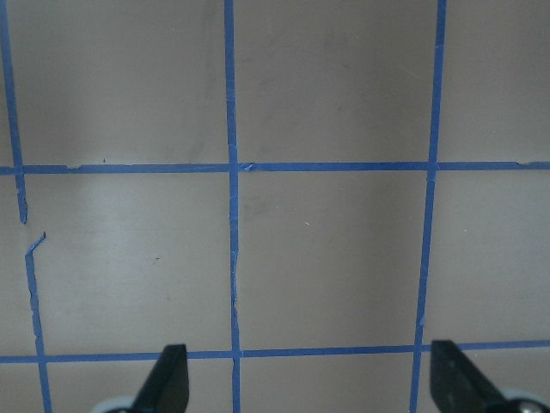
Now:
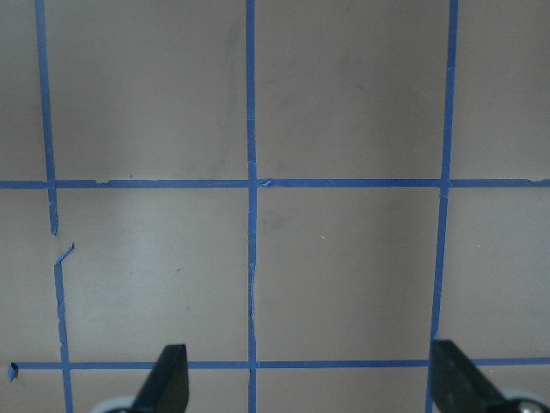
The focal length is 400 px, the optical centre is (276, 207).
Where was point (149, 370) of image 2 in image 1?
[129, 361]
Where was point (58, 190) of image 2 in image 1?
[26, 176]
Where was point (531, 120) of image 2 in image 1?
[520, 100]
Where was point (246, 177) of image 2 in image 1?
[226, 161]
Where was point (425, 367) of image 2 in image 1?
[411, 353]
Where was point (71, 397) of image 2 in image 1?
[48, 390]
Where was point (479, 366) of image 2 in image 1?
[464, 350]
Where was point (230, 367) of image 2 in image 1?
[213, 357]
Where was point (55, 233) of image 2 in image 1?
[24, 222]
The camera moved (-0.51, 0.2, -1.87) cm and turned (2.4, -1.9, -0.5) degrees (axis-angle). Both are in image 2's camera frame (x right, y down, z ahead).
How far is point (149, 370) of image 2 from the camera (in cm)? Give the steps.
Match in image 1: (129, 361)
Lens distortion: small
With the camera's turn undone = (129, 361) rotated by (-2.4, 1.9, 0.5) degrees = (140, 377)
Shift in x = 140 - 149 = -9 px, too small to triangulate
Estimated depth ~ 51.7 cm
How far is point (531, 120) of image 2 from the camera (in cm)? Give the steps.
Match in image 1: (520, 100)
Lens distortion: small
With the camera's turn undone = (520, 100) rotated by (-2.4, 1.9, 0.5) degrees = (537, 118)
Shift in x = 537 - 531 = 6 px, too small to triangulate
Estimated depth ~ 47.5 cm
